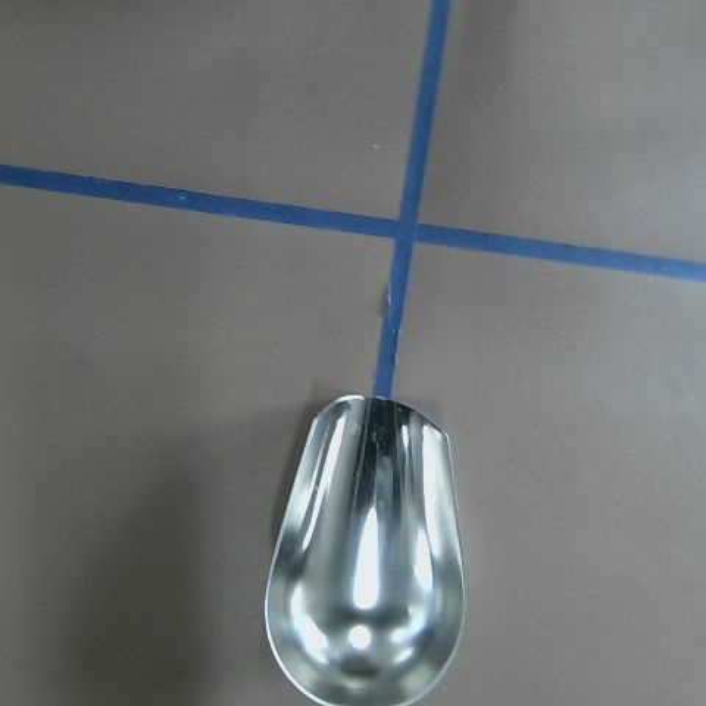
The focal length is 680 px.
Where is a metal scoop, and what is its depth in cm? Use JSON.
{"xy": [366, 596], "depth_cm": 33.4}
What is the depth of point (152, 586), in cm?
35.8
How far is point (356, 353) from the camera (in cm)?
35.8
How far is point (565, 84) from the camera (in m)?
0.36
